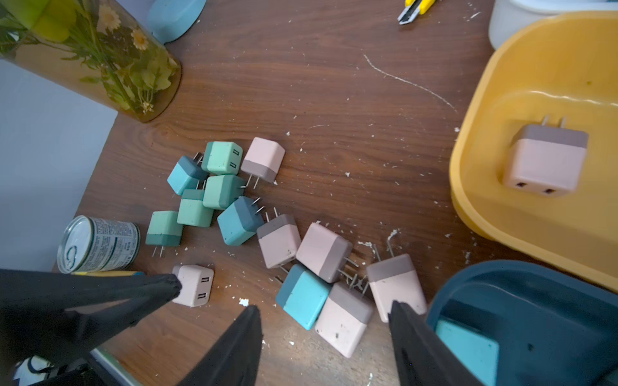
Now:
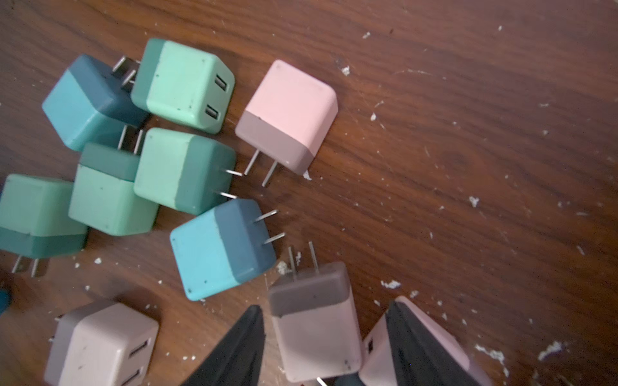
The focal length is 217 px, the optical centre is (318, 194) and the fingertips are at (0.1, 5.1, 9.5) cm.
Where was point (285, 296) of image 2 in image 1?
[263, 229]
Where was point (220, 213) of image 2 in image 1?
[236, 203]
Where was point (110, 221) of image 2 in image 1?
[193, 220]
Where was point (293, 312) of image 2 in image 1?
[266, 234]
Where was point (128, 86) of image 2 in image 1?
[199, 163]
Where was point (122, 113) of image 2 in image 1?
[197, 175]
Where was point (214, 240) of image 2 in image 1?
[234, 214]
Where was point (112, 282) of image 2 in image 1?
[192, 258]
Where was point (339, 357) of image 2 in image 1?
[285, 249]
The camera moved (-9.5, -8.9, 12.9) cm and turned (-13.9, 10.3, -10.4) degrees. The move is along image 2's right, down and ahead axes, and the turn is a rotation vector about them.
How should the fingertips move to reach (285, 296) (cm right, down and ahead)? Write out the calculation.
Same point in image 1: (263, 229)
Lens distortion: small
Without the rotation = (263, 229) rotated by (13.9, -10.3, 10.4) degrees = (218, 162)
Shift in y = 162 - 296 = -134 px
Pixels from centre = 162 - 194 = -32 px
Depth = (focal length * move down - pixels from centre * move ahead) / shift = (217 * (-8.9) - (-32) * 12.9) / (-134) = (-1931.3 - (-412.8)) / (-134) = -1518.5 / (-134) = 11.3 cm
Right of the camera ~ -1.8 cm
Down from the camera ~ 5.0 cm
Offset = (right, down, depth) - fingertips = (-1.8, 5.0, 11.3) - (0.1, 5.1, 9.5) = (-1.9, -0.1, 1.8) cm
Between the fingers? no
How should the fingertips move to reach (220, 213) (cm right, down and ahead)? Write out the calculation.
Same point in image 1: (236, 203)
Lens distortion: small
Without the rotation = (236, 203) rotated by (13.9, -10.3, 10.4) degrees = (189, 127)
Shift in y = 127 - 213 = -86 px
Pixels from centre = 127 - 194 = -67 px
Depth = (focal length * move down - pixels from centre * move ahead) / shift = (217 * (-8.9) - (-67) * 12.9) / (-86) = (-1931.3 - (-864.3)) / (-86) = -1067 / (-86) = 12.4 cm
Right of the camera = (x - centre x) * depth / focal length = (220 - 318) * 12.4 / 217 = -5.6 cm
Down from the camera = (y - centre y) * depth / focal length = (213 - 194) * 12.4 / 217 = 1.1 cm
Offset = (right, down, depth) - fingertips = (-5.6, 1.1, 12.4) - (0.1, 5.1, 9.5) = (-5.7, -4.0, 2.9) cm
Between the fingers? no
